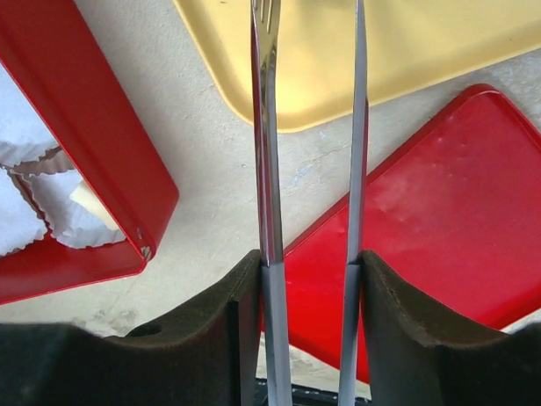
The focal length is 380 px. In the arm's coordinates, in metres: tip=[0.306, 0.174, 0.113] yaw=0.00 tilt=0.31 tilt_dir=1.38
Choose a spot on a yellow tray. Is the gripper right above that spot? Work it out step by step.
Yellow tray: pixel (436, 39)
Going straight down, the gripper lands at: (303, 149)
Error right in the picture ≈ 0.070 m
Error up in the picture ≈ 0.063 m
Picture right, in the arm's axes = (cos(yaw), sin(yaw)) = (cos(0.00), sin(0.00)) = (1.000, 0.000)
Picture up, in the arm's axes = (-sin(yaw), cos(yaw)) = (0.000, 1.000)
Move = error right · picture right + error up · picture up = 0.070 · (1.000, 0.000) + 0.063 · (0.000, 1.000) = (0.070, 0.063) m
Goal = tip + move = (0.306, 0.174) + (0.070, 0.063) = (0.376, 0.237) m
Length of the move = √(0.070² + 0.063²) = 0.094 m
Lined up (within 0.02 m)? 0.094 ≥ 0.02, so no
